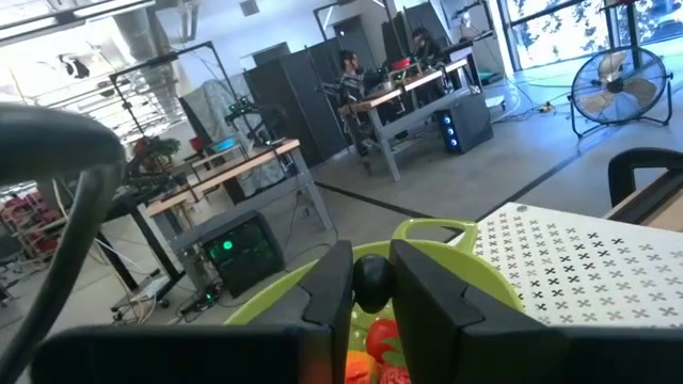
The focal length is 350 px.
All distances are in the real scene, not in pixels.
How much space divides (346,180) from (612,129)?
106.58 inches

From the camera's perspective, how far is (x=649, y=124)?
2.63 meters

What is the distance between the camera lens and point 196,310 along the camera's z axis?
8.998ft

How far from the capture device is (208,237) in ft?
8.56

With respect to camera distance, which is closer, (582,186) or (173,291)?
(582,186)

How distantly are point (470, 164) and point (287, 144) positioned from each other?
1737mm

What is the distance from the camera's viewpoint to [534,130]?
3.46 meters

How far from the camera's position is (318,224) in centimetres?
340.6

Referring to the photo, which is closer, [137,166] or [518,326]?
[518,326]

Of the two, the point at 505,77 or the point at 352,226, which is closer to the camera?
the point at 352,226

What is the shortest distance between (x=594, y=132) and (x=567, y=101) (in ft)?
3.49

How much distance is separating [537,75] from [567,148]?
2.14 metres

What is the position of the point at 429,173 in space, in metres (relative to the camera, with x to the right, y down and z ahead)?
(0.869, -0.223, 3.504)

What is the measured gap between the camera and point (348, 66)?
3.78 m

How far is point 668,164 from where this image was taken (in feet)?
1.60

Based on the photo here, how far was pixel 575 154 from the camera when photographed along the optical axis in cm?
266.2

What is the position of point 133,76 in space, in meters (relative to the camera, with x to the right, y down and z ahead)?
(-2.137, -1.214, 3.488)
